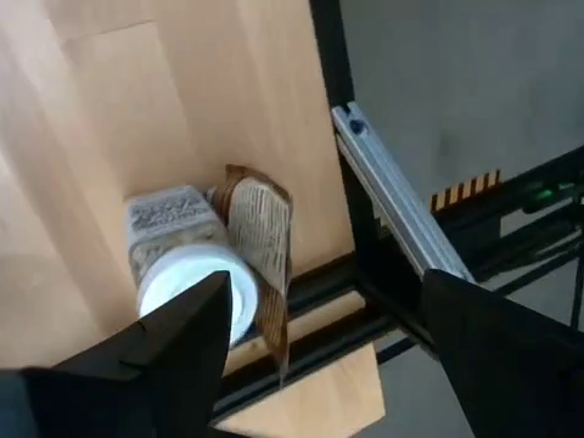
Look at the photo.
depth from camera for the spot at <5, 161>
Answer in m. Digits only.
0.192

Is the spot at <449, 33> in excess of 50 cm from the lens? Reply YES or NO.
YES

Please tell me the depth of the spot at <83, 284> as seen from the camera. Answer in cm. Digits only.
22.6

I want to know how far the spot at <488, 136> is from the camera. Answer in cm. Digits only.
114.7

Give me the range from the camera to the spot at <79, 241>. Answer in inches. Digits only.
8.6

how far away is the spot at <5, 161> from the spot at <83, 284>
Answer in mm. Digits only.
78

